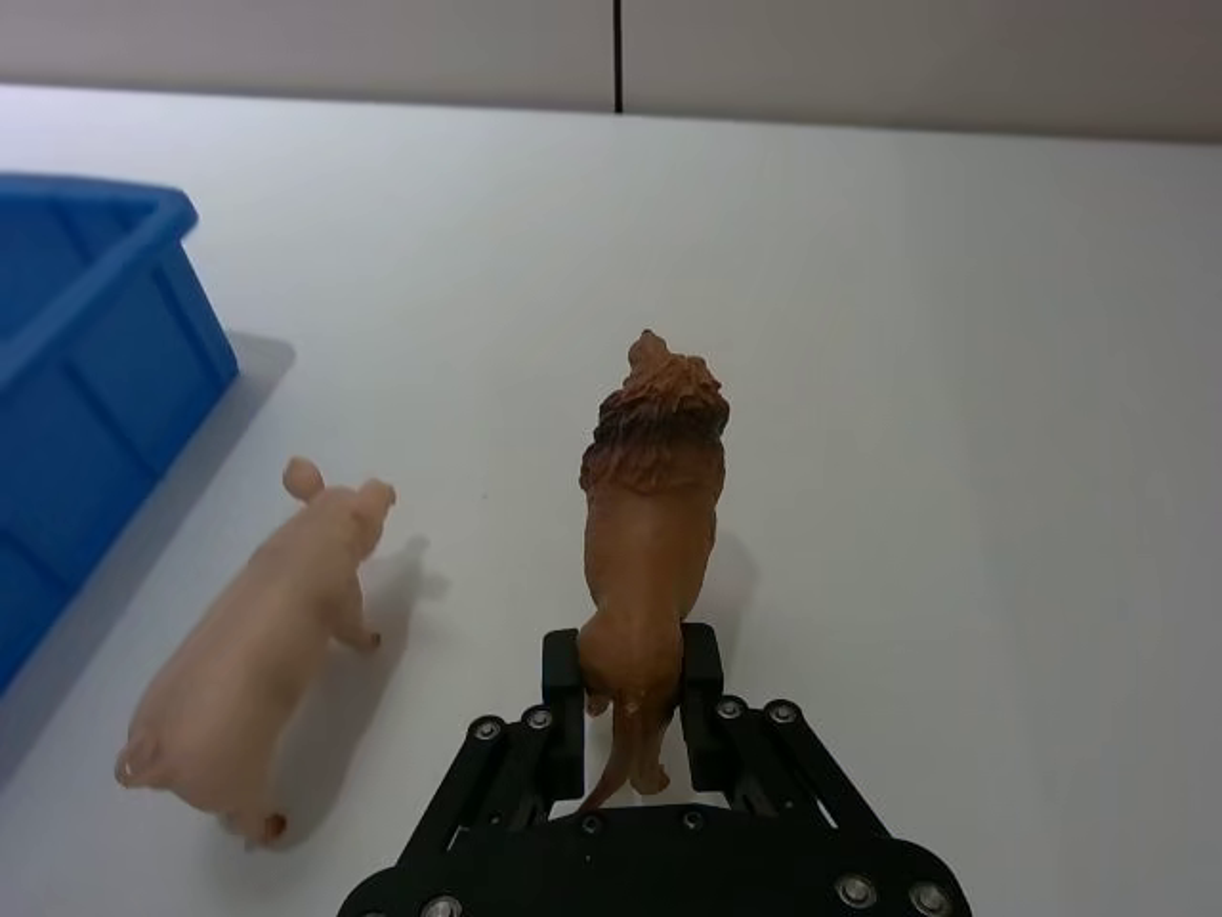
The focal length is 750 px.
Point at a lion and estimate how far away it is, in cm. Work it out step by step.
Location: (650, 518)
Opposite edges: (585, 565), (702, 583)
Apparent span = sqrt((702 - 585)^2 + (583 - 565)^2) = 118 px
Real span ≈ 2.6 cm
Depth = focal length * real span / apparent span = 750 * 2.6 / 118 = 16.5 cm
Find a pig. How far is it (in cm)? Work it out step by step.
Location: (260, 642)
Opposite edges: (193, 804), (353, 487)
Apparent span = sqrt((353 - 193)^2 + (804 - 487)^2) = 355 px
Real span ≈ 8.0 cm
Depth = focal length * real span / apparent span = 750 * 8.0 / 355 = 16.9 cm
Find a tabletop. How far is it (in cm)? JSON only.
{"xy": [955, 383], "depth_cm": 29.2}
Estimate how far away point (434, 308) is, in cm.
32.3
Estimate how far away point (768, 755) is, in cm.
13.7
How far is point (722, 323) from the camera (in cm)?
31.7
